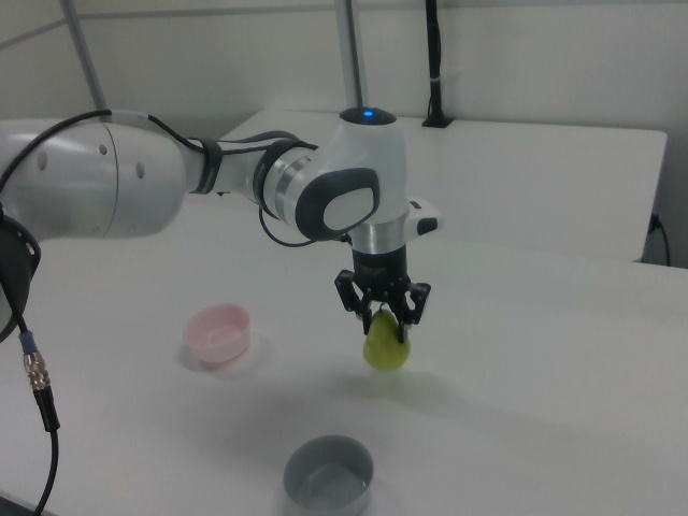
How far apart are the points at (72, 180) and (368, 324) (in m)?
0.528
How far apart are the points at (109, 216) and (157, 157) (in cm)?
7.0
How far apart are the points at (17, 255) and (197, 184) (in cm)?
27.0
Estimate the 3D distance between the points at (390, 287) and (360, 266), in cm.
6.2
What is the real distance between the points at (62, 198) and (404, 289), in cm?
48.6
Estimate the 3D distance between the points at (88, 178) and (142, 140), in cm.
6.6
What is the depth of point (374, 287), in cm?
92.5
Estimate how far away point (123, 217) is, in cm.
59.1
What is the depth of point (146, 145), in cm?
60.3
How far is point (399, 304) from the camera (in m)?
0.934
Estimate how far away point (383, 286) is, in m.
0.917
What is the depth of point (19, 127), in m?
0.553
